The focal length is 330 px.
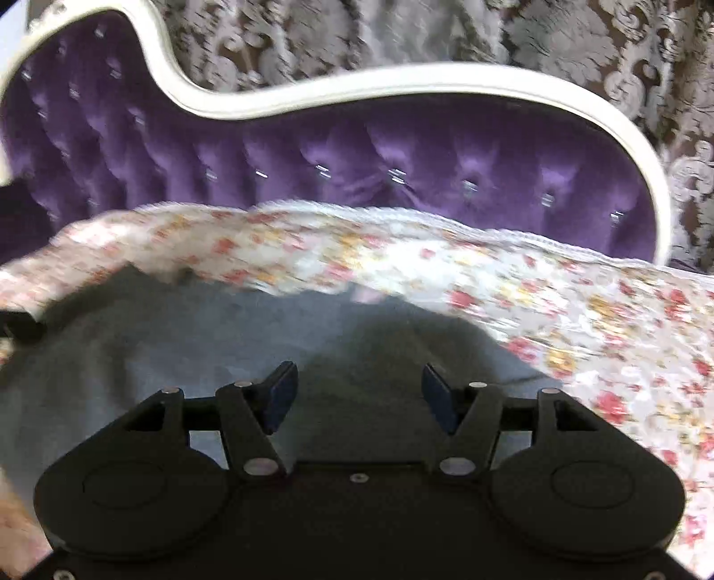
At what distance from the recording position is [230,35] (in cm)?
35.3

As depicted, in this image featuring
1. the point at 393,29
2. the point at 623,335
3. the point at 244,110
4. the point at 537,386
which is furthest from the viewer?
the point at 244,110

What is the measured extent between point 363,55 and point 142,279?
14.14 inches

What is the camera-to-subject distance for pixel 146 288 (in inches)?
10.38

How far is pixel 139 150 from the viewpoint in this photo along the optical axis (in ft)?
1.423

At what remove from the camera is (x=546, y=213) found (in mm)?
332

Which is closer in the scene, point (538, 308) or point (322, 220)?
point (538, 308)

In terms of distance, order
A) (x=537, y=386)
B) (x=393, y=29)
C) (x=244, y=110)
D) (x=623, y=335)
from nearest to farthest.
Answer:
(x=537, y=386)
(x=623, y=335)
(x=393, y=29)
(x=244, y=110)

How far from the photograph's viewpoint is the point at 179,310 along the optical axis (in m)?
0.240

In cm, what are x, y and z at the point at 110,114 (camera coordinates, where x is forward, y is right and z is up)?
(39.7, -44.1, 31.6)

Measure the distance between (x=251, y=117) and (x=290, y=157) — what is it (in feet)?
0.316

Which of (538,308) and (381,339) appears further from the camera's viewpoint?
(538,308)

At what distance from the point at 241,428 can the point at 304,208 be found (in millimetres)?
357

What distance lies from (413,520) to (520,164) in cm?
36.6

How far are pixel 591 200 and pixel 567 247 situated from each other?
2.56 inches

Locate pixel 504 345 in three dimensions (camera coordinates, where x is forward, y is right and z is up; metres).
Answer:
(0.213, 0.098, -0.035)

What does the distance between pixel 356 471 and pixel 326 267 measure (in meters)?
0.241

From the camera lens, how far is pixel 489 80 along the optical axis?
30.1cm

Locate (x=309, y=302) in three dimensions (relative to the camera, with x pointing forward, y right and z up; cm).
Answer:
(24.5, -3.9, -0.6)

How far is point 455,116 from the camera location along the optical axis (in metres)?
0.321

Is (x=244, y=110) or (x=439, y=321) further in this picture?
(x=244, y=110)

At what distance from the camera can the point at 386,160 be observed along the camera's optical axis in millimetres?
360

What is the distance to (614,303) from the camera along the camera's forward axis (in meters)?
0.237
